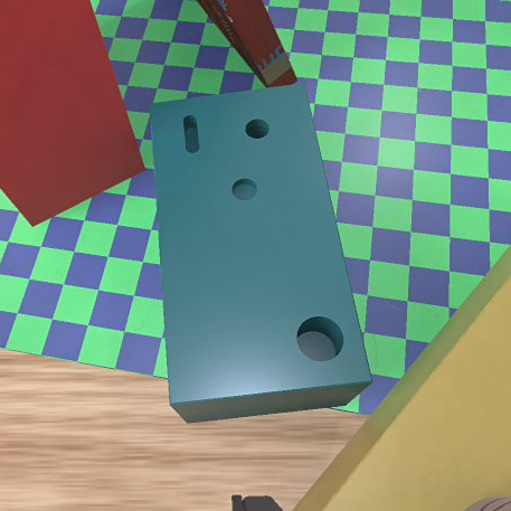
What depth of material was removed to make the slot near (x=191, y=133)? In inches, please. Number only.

0.3

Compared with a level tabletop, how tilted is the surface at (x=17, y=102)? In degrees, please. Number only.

90

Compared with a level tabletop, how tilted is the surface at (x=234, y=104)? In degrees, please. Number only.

0

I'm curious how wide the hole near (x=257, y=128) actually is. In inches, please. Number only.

0.4

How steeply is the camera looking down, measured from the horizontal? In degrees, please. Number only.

65

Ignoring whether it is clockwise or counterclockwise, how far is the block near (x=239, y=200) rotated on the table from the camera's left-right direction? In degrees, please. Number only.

82

